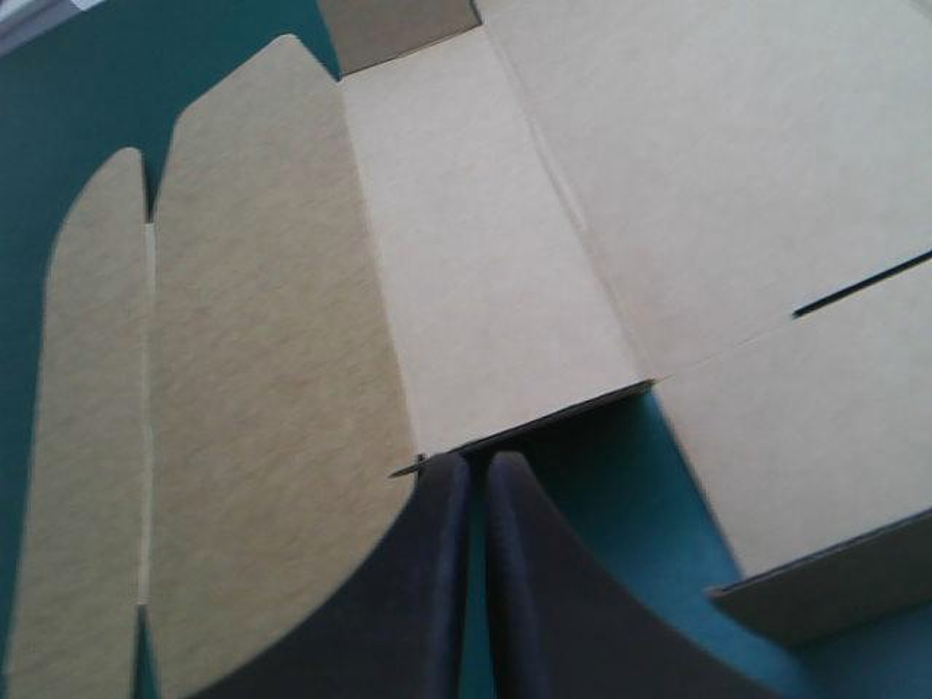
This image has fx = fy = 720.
In the pointing direction, the distance still to close between the jaws and the box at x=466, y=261 is 24.0 centimetres.
For the fingers to line up with the box, the hand should shift 0.1 centimetres to the left.
